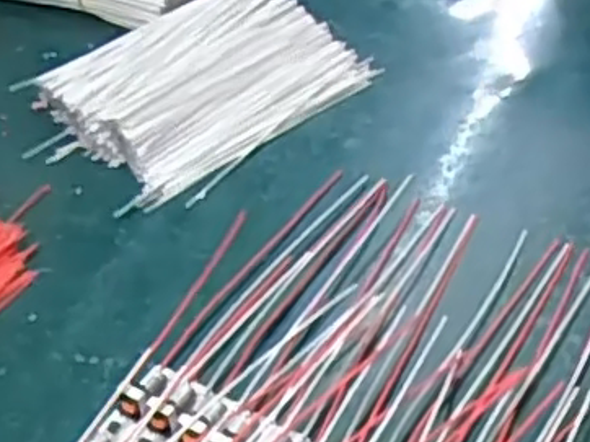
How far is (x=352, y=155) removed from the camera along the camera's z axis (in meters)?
0.465

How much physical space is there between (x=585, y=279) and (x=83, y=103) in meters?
0.262

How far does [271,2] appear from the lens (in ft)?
1.794

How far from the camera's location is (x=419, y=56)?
53.7 cm

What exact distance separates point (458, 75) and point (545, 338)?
0.609ft

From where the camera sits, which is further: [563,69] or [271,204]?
[563,69]

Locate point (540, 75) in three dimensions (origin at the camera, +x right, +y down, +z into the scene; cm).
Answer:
(13.1, -7.8, 50.7)

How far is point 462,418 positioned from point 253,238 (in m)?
0.134

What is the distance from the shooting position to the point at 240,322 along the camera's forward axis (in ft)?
1.281

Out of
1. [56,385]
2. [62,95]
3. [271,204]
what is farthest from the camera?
[62,95]

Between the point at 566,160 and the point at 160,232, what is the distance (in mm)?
198

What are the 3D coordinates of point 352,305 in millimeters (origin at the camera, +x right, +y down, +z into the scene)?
(24, 36, 401)

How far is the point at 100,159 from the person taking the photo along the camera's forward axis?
48.2 centimetres

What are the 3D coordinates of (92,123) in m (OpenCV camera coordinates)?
(-0.107, -0.051, 0.479)

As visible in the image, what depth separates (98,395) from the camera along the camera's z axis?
1.214 feet

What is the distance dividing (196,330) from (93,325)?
0.048 m

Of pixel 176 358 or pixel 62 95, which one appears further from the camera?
pixel 62 95

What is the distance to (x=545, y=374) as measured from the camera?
36.6cm

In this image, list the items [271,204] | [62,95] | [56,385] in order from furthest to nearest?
[62,95] → [271,204] → [56,385]

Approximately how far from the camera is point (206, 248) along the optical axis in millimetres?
430

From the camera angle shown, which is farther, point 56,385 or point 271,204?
point 271,204

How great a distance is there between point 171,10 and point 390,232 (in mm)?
209

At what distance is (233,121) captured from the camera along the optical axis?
489 mm
